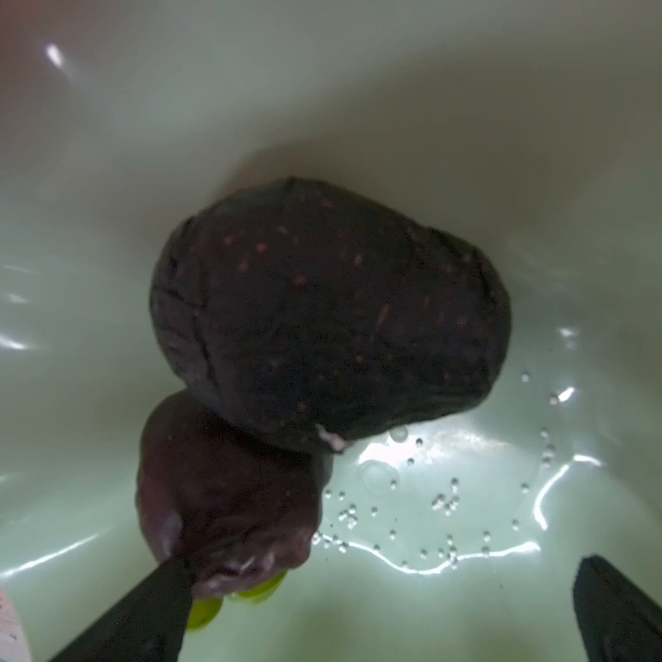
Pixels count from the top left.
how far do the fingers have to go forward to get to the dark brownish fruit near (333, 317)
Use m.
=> 0.008
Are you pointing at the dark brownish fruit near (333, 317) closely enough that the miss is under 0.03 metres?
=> no
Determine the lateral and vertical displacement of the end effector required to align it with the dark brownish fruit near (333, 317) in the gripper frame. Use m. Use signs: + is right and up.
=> (-0.008, 0.060)
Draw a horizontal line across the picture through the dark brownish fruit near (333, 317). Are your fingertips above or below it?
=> below
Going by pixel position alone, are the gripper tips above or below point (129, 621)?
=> above
